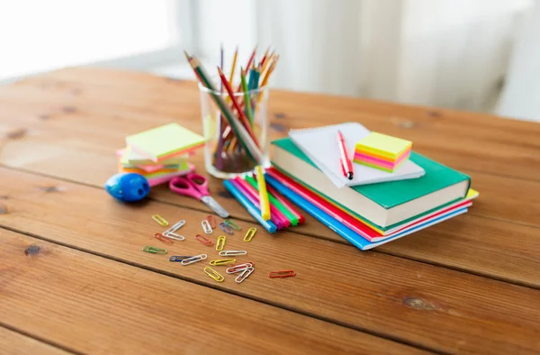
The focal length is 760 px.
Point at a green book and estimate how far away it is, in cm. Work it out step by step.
Pixel: (382, 194)
Opposite edges: (272, 163), (463, 197)
Span in pixels = √((463 − 272)² + (197 − 163)²) = 194 px
Physical span ≈ 21.6 cm
Depth = focal length × physical span / span in pixels = 760 × 21.6 / 194 = 84.6 cm
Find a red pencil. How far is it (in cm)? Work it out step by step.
Pixel: (237, 105)
Opposite edges: (218, 67), (257, 146)
Span in pixels = √((257 − 218)² + (146 − 67)²) = 88 px
Physical span ≈ 10.8 cm
Depth = focal length × physical span / span in pixels = 760 × 10.8 / 88 = 93.3 cm
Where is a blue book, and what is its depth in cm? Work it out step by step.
Pixel: (340, 225)
Opposite edges: (266, 182), (466, 211)
Span in pixels = √((466 − 266)² + (211 − 182)²) = 202 px
Physical span ≈ 22.7 cm
Depth = focal length × physical span / span in pixels = 760 × 22.7 / 202 = 85.4 cm
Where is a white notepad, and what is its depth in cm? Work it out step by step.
Pixel: (330, 155)
Opposite edges: (289, 133), (418, 177)
Span in pixels = √((418 − 289)² + (177 − 133)²) = 136 px
Physical span ≈ 16.2 cm
Depth = focal length × physical span / span in pixels = 760 × 16.2 / 136 = 90.5 cm
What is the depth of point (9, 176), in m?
0.970
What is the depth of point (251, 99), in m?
0.935
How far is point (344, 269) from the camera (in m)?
0.791
